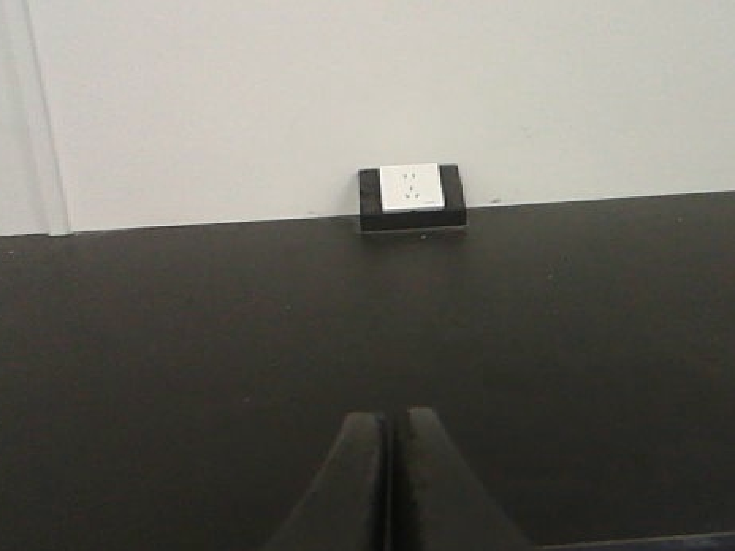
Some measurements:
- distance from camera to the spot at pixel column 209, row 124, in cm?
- 108.7 cm, roughly.
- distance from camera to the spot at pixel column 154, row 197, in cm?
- 112.1 cm, roughly.
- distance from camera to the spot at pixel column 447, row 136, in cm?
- 110.6 cm, roughly.
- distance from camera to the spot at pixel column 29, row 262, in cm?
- 100.7 cm, roughly.
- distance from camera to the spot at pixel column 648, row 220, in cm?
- 102.8 cm, roughly.
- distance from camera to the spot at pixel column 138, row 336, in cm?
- 77.1 cm, roughly.
